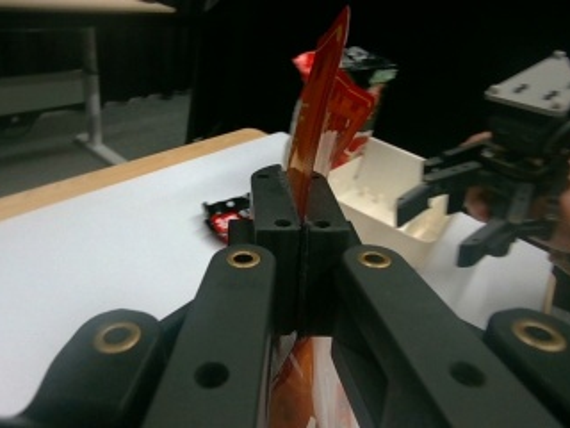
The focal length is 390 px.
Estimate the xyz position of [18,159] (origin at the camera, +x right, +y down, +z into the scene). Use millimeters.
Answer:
(-1225, -250, 1692)

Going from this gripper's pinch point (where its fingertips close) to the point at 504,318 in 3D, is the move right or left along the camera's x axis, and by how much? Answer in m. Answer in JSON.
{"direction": "right", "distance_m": 0.037}

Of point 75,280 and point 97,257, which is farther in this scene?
point 97,257

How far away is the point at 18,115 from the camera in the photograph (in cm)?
187.9

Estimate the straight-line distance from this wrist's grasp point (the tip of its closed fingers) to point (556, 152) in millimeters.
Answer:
294

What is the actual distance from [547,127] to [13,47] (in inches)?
86.32

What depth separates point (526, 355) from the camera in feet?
0.184

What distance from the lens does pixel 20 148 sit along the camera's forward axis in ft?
5.812

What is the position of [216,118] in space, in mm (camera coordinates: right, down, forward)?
(-303, -418, 1685)

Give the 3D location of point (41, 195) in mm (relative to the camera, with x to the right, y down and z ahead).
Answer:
(-314, -24, 478)

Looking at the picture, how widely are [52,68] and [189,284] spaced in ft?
6.758

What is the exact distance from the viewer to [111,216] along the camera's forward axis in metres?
0.454

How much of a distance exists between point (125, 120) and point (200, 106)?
34.25 inches

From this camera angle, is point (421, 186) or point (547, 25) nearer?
point (421, 186)

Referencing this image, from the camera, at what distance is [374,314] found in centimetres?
6.4

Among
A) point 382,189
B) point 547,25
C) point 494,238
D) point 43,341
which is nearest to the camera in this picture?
point 494,238

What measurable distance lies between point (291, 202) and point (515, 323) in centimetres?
5.6

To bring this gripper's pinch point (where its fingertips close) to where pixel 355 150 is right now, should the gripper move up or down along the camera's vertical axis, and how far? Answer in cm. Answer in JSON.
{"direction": "up", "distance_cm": 8.8}

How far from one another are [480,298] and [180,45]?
8.683ft

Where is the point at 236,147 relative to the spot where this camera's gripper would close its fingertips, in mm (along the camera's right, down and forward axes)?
(-87, -116, 589)

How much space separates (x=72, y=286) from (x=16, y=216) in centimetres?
13.8

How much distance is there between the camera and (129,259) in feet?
1.310

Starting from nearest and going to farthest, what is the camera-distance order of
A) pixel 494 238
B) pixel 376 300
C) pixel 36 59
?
pixel 376 300 < pixel 494 238 < pixel 36 59

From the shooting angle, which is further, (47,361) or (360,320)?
(47,361)

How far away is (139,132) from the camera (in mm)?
2154

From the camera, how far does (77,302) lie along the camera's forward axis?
0.340 metres

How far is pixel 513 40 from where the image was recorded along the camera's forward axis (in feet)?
2.906
